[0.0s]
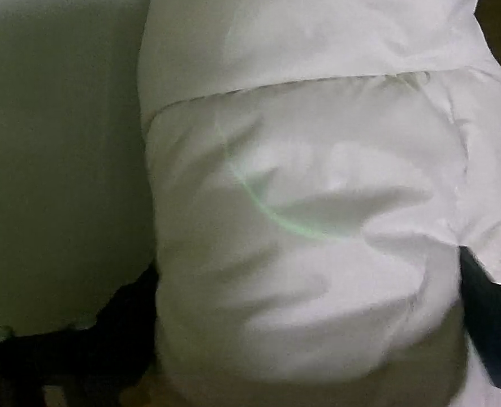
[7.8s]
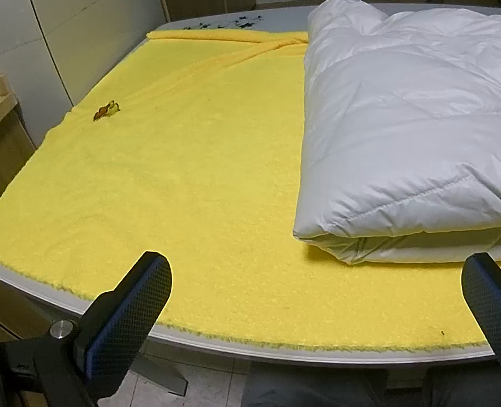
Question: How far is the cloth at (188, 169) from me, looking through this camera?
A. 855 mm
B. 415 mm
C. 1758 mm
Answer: B. 415 mm

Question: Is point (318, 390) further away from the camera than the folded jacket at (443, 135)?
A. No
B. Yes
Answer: B. Yes

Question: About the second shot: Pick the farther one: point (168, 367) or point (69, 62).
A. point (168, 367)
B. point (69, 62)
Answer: A. point (168, 367)

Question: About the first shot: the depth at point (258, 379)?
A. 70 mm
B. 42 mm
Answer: A. 70 mm

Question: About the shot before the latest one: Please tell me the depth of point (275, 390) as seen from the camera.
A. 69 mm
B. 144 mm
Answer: A. 69 mm

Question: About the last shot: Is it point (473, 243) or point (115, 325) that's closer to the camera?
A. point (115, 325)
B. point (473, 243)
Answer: A. point (115, 325)

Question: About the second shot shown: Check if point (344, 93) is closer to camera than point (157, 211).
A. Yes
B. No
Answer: A. Yes

